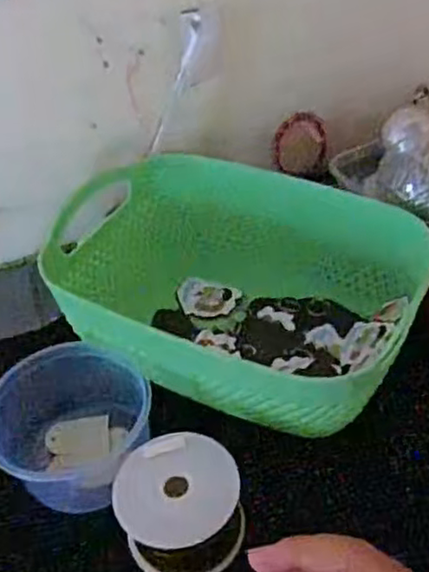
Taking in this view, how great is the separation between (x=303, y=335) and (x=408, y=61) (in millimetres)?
280

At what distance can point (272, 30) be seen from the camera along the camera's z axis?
529 mm

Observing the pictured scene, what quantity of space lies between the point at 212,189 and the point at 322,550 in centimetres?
28.9

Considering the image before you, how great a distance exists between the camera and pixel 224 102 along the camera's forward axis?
53.8cm

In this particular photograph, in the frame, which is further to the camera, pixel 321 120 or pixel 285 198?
pixel 321 120

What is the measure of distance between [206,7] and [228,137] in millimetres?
102

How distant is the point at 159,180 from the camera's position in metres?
0.498

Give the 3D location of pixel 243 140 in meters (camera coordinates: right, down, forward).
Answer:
(0.025, -0.120, 0.557)

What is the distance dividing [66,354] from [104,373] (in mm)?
29

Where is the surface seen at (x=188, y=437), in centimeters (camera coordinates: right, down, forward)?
(-1.5, 8.5, 36.8)

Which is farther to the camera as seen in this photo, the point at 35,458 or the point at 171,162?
the point at 171,162

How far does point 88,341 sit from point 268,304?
0.135 metres

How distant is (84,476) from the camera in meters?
0.410

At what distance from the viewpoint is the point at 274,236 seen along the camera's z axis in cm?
50.0

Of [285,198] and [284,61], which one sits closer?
[285,198]

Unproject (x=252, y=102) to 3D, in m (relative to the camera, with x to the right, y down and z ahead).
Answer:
(0.032, -0.150, 0.551)

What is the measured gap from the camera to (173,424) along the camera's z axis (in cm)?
45.2

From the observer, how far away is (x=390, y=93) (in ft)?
1.937

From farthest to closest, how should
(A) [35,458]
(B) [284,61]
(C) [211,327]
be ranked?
(B) [284,61]
(C) [211,327]
(A) [35,458]

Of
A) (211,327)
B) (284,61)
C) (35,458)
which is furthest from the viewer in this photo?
(284,61)

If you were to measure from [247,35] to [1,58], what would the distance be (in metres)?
0.201

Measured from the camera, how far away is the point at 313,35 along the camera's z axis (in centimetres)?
54.5

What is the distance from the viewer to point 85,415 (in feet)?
1.431
